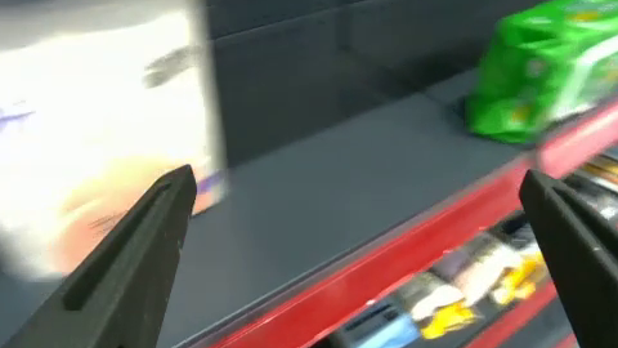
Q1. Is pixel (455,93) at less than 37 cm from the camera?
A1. No.

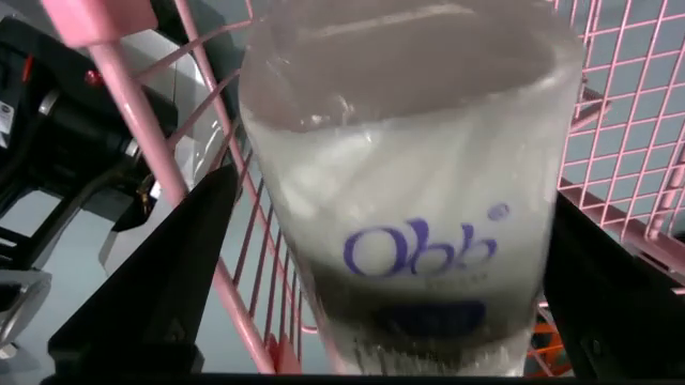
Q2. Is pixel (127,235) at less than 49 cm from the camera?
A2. No.

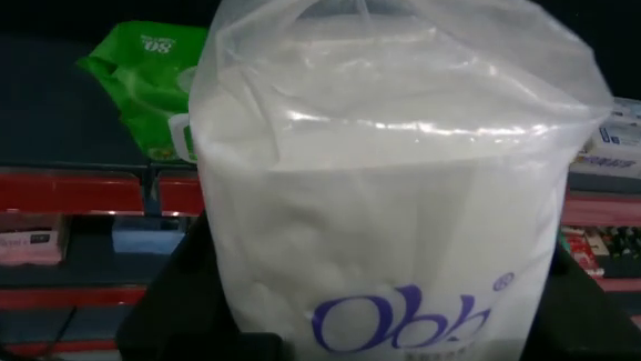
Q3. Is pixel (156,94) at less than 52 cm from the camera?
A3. Yes.

